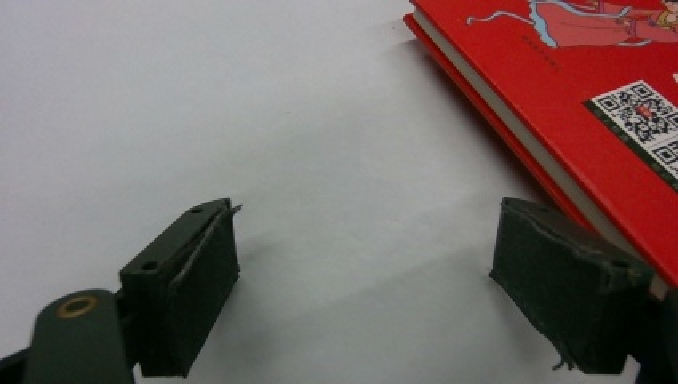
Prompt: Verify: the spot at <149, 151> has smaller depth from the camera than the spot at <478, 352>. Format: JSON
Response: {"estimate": false}

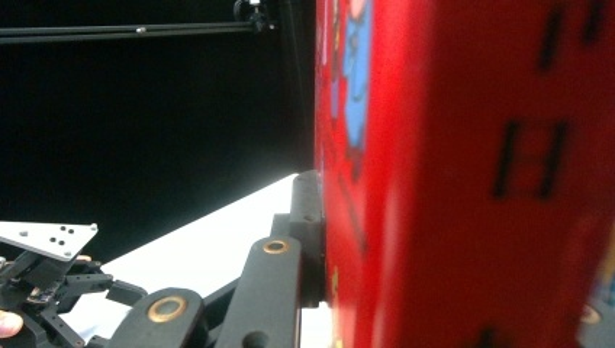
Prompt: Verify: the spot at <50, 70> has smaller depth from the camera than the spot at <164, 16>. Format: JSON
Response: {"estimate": true}

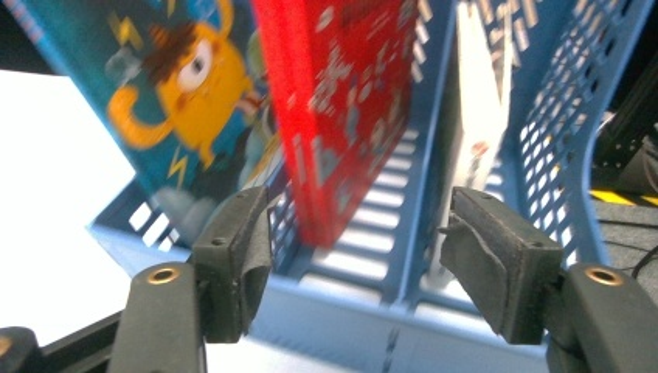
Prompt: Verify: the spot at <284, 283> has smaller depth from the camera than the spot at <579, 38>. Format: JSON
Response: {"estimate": true}

